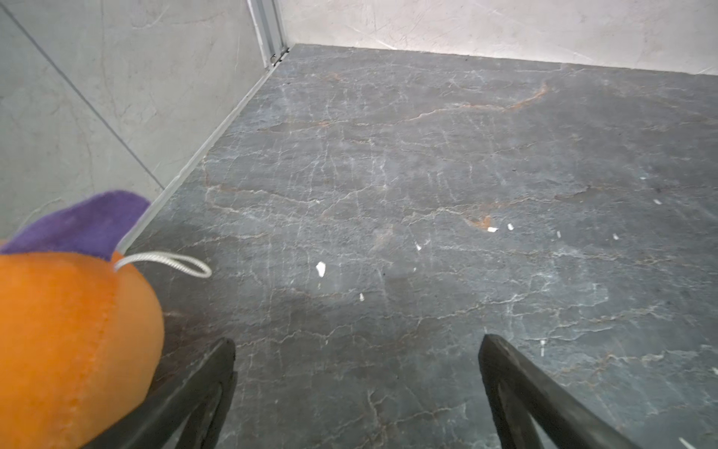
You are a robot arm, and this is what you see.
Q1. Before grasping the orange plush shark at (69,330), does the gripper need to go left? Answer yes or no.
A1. yes

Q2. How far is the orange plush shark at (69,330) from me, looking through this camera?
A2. about 85 millimetres

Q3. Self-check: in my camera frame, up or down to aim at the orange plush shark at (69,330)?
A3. up

